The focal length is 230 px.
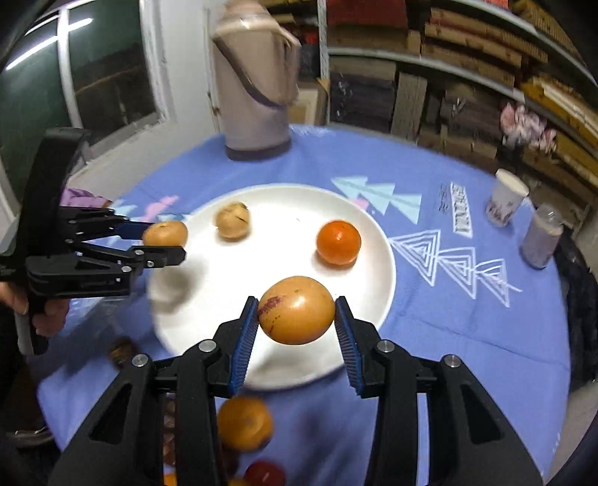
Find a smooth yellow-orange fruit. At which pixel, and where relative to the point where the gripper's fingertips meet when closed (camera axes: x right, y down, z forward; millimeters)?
[297, 309], offset (0, -6, -20)

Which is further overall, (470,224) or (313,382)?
(470,224)

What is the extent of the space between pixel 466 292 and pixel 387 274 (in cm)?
12.0

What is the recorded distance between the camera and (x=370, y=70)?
3.120ft

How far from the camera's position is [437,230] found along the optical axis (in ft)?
0.959

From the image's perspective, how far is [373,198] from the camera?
1.147 ft

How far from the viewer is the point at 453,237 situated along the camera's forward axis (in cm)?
28.0

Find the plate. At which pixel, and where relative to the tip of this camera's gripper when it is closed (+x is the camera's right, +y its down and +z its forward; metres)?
[377, 262], offset (0.083, -0.020, 0.095)

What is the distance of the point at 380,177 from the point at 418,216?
11.8cm

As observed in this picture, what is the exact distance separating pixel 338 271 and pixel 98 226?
0.822 feet

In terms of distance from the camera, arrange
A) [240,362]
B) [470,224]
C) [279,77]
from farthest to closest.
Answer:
[279,77] → [470,224] → [240,362]

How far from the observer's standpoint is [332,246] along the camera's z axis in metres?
0.227

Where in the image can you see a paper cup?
(506, 202)

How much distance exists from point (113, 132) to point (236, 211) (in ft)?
4.352

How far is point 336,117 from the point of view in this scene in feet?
4.156

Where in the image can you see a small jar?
[540,236]

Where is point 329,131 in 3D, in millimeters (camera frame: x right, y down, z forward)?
(92, -310, 562)

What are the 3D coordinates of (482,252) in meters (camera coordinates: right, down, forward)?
(0.273, 0.009, 0.254)

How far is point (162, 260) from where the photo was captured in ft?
0.539

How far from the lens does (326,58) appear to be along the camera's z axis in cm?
101.7

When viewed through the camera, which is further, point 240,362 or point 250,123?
point 250,123
